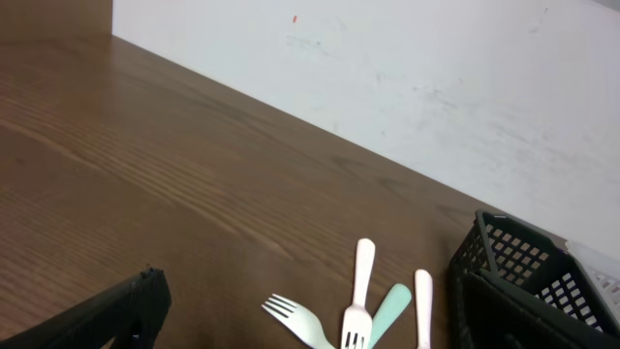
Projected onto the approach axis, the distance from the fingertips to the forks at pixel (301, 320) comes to 122 mm.
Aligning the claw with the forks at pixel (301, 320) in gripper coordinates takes 9 mm left and 166 mm down.
